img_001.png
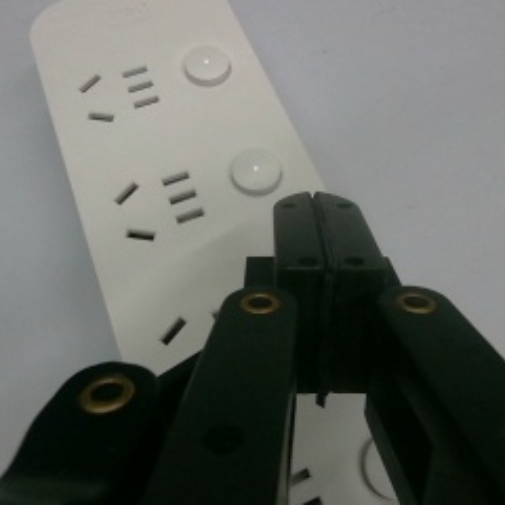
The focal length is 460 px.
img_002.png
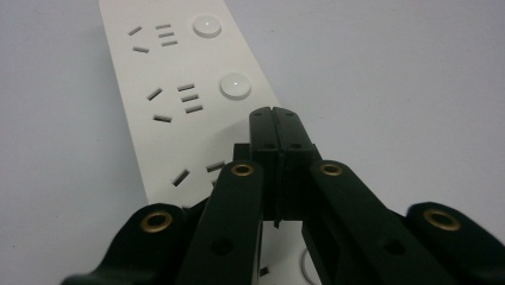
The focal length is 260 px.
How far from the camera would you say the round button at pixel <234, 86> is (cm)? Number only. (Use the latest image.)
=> 12.1
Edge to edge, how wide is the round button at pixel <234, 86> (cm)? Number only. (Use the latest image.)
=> 1.4
